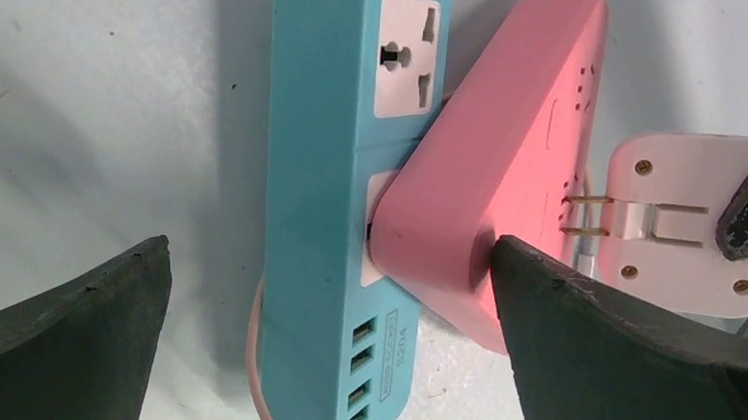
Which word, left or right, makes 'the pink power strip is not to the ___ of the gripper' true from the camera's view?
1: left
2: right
1: left
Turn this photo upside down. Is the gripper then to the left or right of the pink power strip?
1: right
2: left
1: right
